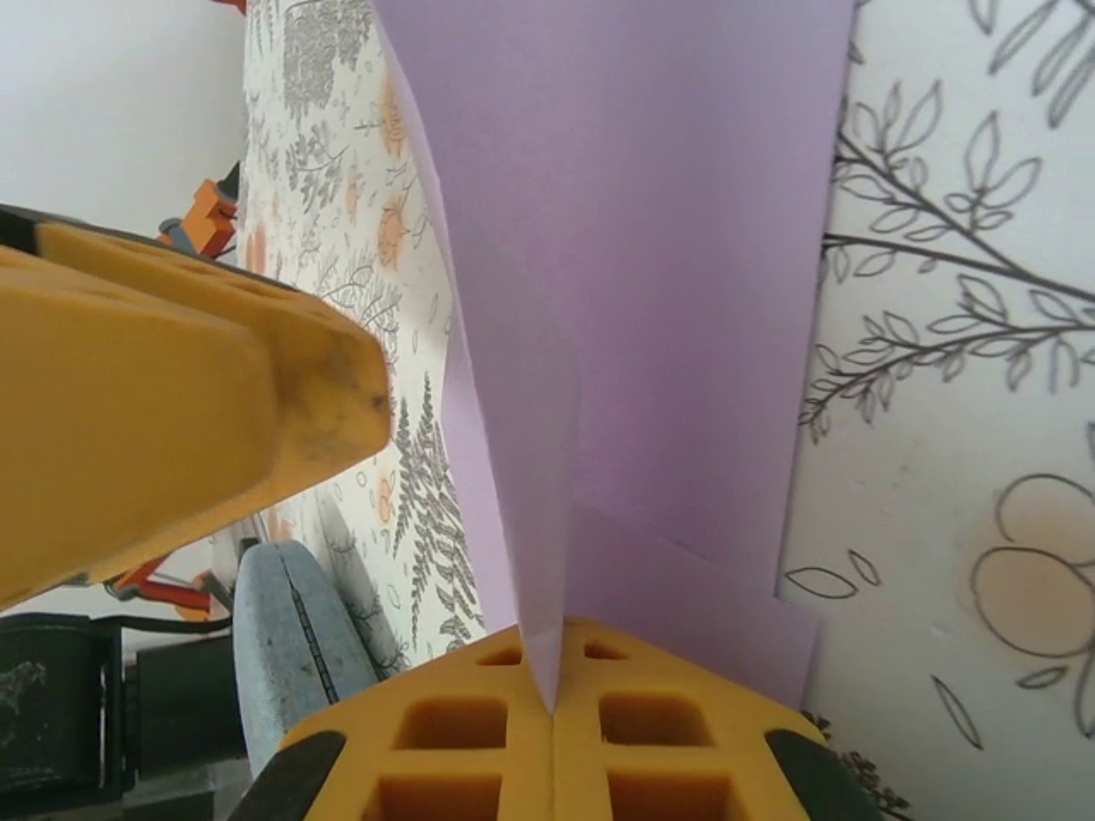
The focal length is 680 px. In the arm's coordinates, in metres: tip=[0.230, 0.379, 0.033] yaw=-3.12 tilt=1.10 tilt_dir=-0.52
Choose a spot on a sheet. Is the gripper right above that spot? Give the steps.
Sheet: at (668, 240)
Spot straight below the gripper: (626, 639)
Gap right in the image ≈ 0.007 m
Gap up in the image ≈ 0.058 m
Image right, in the arm's axes = (cos(yaw), sin(yaw)) = (cos(-3.12), sin(-3.12)) = (-1.000, -0.022)
Image up, in the arm's axes = (-sin(yaw), cos(yaw)) = (0.022, -1.000)
Move = gap right × image right + gap up × image up = 0.007 × (-1.000, -0.022) + 0.058 × (0.022, -1.000) = (-0.006, -0.058) m
Goal = tip + move = (0.230, 0.379) + (-0.006, -0.058) = (0.224, 0.321) m
Length of the move = √((-0.006)² + (-0.058)²) = 0.058 m
Lined up (within 0.02 m)? 0.058 ≥ 0.02, so no
